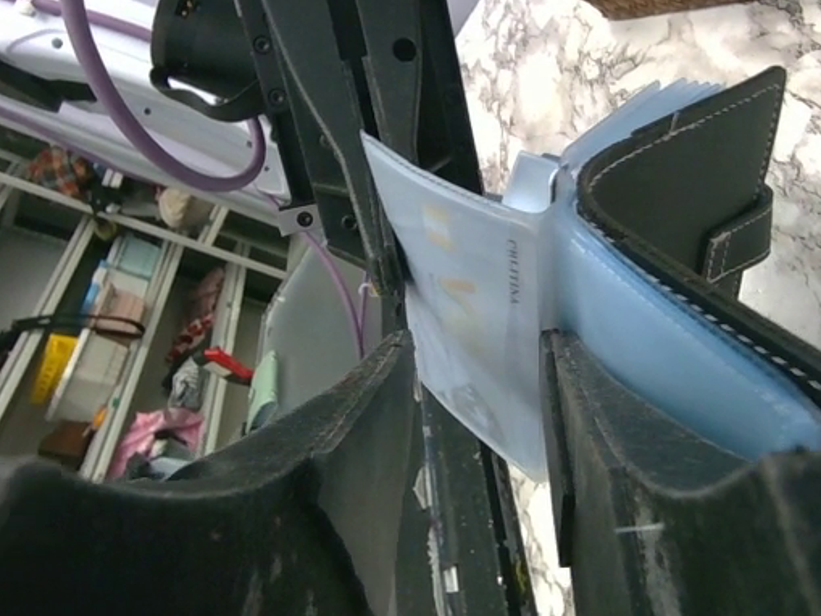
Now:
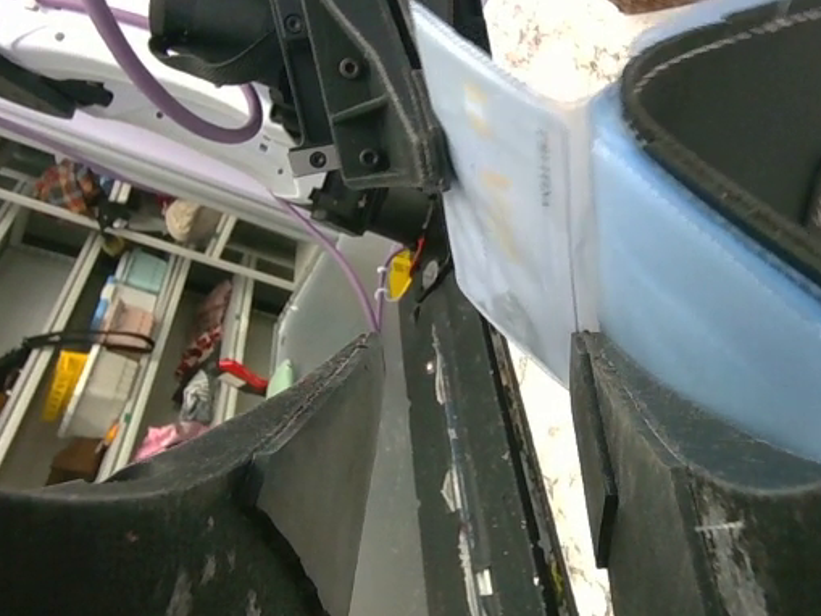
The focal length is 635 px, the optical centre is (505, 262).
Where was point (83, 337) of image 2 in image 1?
[72, 321]
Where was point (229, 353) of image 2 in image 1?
[220, 341]
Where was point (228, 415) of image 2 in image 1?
[218, 404]
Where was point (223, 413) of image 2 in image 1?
[212, 402]
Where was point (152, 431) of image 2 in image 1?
[140, 416]
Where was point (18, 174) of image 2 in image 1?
[11, 156]
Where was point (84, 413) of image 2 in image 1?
[72, 397]
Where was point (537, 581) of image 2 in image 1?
[501, 580]
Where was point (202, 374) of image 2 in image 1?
[191, 362]
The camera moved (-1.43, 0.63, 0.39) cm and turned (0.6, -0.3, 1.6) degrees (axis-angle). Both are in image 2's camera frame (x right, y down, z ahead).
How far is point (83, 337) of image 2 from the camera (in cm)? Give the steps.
In image 1: (72, 321)
Lens distortion: small
With the camera's turn undone = (72, 321) rotated by (-0.6, 0.3, -1.6) degrees = (78, 339)
Disparity in x = 78 − 83 = -5 px, too small to triangulate
Depth by eye ≈ 221.1 cm
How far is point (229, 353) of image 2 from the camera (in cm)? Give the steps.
In image 1: (220, 341)
Lens distortion: small
With the camera's turn undone = (220, 341) rotated by (-0.6, 0.3, -1.6) degrees = (226, 355)
Disparity in x = 226 − 229 = -3 px, too small to triangulate
Depth by eye ≈ 267.0 cm
